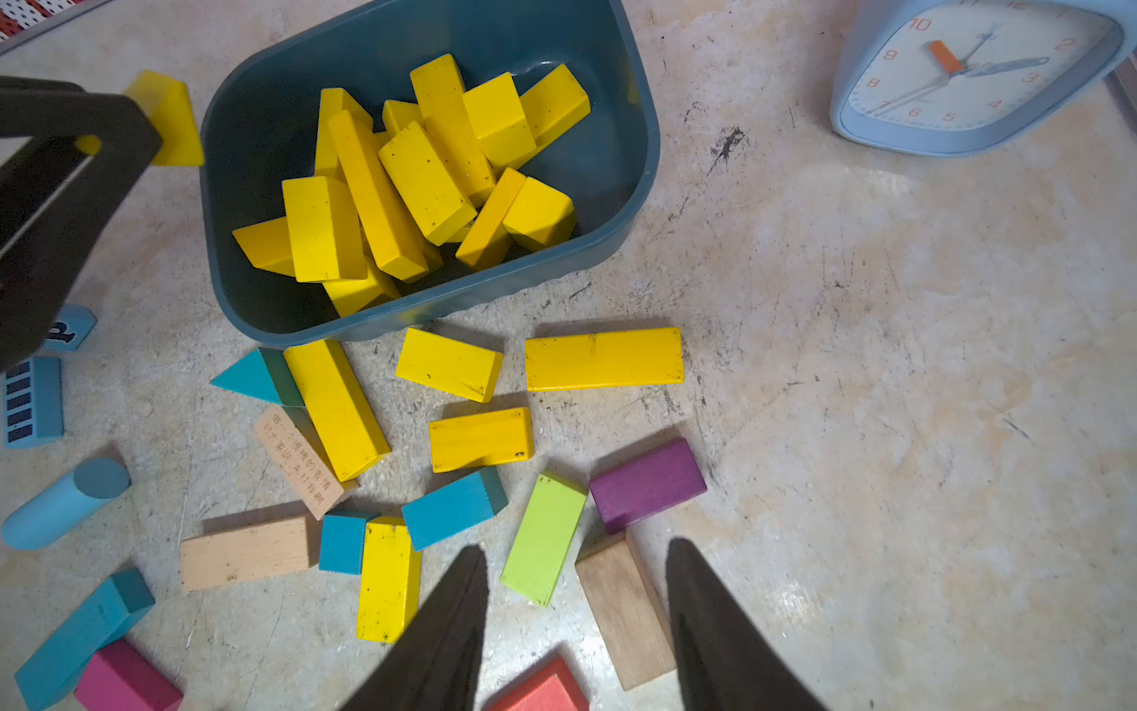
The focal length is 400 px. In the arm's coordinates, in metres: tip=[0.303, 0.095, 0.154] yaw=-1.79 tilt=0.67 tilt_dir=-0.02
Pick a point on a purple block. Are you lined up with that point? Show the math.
Purple block: pixel (657, 480)
Going straight down, the gripper lands at: (610, 496)
Offset right in the image ≈ 0.026 m
Offset up in the image ≈ 0.009 m
Image right, in the arm's axes = (cos(yaw), sin(yaw)) = (cos(-1.79), sin(-1.79)) = (-0.217, -0.976)
Image up, in the arm's axes = (-sin(yaw), cos(yaw)) = (0.976, -0.217)
Move = offset right * image right + offset up * image up = 0.026 * (-0.217, -0.976) + 0.009 * (0.976, -0.217) = (0.003, -0.027) m
New position = tip + move = (0.303, 0.095) + (0.003, -0.027) = (0.306, 0.068) m
Length of the move = sqrt(0.003^2 + (-0.027)^2) = 0.027 m
Lined up (within 0.02 m)? 0.027 >= 0.02, so no
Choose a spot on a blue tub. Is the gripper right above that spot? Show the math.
Blue tub: pixel (361, 53)
Going straight down, the gripper lands at: (610, 496)
Offset right in the image ≈ -0.143 m
Offset up in the image ≈ 0.238 m
Image right, in the arm's axes = (cos(yaw), sin(yaw)) = (cos(-1.79), sin(-1.79)) = (-0.217, -0.976)
Image up, in the arm's axes = (-sin(yaw), cos(yaw)) = (0.976, -0.217)
Move = offset right * image right + offset up * image up = -0.143 * (-0.217, -0.976) + 0.238 * (0.976, -0.217) = (0.263, 0.088) m
New position = tip + move = (0.303, 0.095) + (0.263, 0.088) = (0.566, 0.183) m
Length of the move = sqrt(0.263^2 + 0.088^2) = 0.277 m
Lined up (within 0.02 m)? 0.277 >= 0.02, so no
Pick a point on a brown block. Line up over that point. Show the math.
Brown block: pixel (622, 596)
Going straight down, the gripper lands at: (610, 496)
Offset right in the image ≈ 0.006 m
Offset up in the image ≈ -0.043 m
Image right, in the arm's axes = (cos(yaw), sin(yaw)) = (cos(-1.79), sin(-1.79)) = (-0.217, -0.976)
Image up, in the arm's axes = (-sin(yaw), cos(yaw)) = (0.976, -0.217)
Move = offset right * image right + offset up * image up = 0.006 * (-0.217, -0.976) + (-0.043) * (0.976, -0.217) = (-0.043, 0.003) m
New position = tip + move = (0.303, 0.095) + (-0.043, 0.003) = (0.260, 0.098) m
Length of the move = sqrt((-0.043)^2 + 0.003^2) = 0.043 m
Lined up before the move (within 0.02 m)? 0.043 >= 0.02, so no
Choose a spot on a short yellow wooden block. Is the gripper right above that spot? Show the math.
Short yellow wooden block: pixel (333, 396)
Going straight down, the gripper lands at: (610, 496)
Offset right in the image ≈ -0.172 m
Offset up in the image ≈ 0.052 m
Image right, in the arm's axes = (cos(yaw), sin(yaw)) = (cos(-1.79), sin(-1.79)) = (-0.217, -0.976)
Image up, in the arm's axes = (-sin(yaw), cos(yaw)) = (0.976, -0.217)
Move = offset right * image right + offset up * image up = -0.172 * (-0.217, -0.976) + 0.052 * (0.976, -0.217) = (0.088, 0.157) m
New position = tip + move = (0.303, 0.095) + (0.088, 0.157) = (0.391, 0.252) m
Length of the move = sqrt(0.088^2 + 0.157^2) = 0.180 m
Lined up (within 0.02 m)? 0.180 >= 0.02, so no
